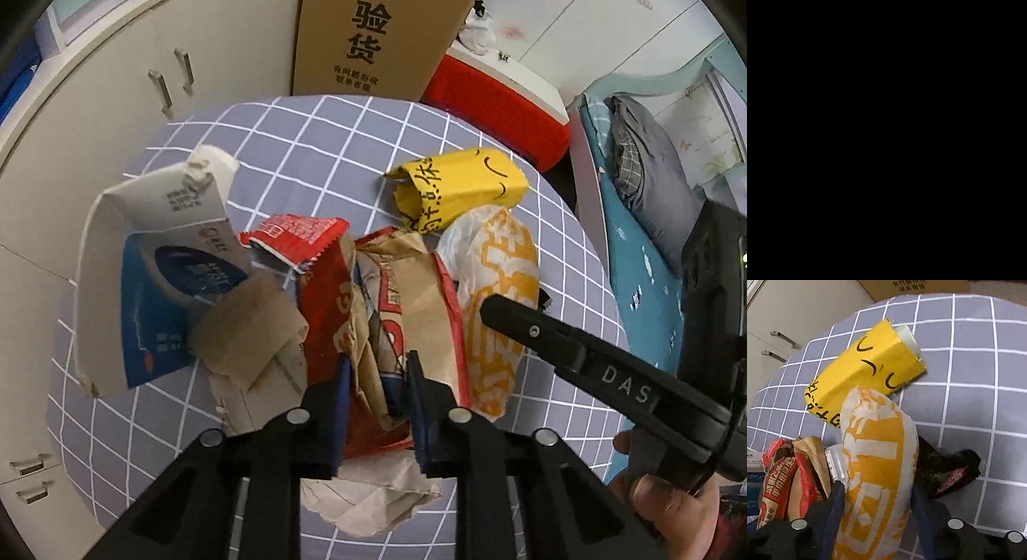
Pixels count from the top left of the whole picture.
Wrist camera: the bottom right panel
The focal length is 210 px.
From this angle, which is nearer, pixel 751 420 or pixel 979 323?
pixel 979 323

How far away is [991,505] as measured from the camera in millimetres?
118

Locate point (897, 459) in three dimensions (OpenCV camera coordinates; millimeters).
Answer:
(5, 20, 103)

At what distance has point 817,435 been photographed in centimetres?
20.4

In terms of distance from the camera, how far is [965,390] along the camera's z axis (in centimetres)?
14.9

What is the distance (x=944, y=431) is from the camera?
148 millimetres

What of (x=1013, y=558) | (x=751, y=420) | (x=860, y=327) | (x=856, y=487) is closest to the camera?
(x=1013, y=558)

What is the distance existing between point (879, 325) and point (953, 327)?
7.1 centimetres

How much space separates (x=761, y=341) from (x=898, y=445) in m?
0.597

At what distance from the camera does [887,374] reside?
143 mm

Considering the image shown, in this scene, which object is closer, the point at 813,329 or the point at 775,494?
the point at 775,494

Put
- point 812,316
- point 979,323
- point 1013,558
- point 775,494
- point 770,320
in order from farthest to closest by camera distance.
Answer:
point 812,316, point 770,320, point 979,323, point 775,494, point 1013,558

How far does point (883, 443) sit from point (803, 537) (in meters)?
0.059

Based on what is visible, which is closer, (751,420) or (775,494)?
(775,494)

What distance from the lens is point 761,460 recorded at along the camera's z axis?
0.196 m

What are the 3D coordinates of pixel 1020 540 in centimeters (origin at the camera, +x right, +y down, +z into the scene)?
(5.4, 4.6, 5.8)

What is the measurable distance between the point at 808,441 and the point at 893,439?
8.0 centimetres

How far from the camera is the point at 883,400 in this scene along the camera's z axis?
0.117 m

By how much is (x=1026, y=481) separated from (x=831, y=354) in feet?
0.758

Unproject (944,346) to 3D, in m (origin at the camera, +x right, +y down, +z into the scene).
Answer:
(0.050, -0.064, 0.166)

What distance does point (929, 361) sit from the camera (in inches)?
6.66

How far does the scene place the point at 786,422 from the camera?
0.236m
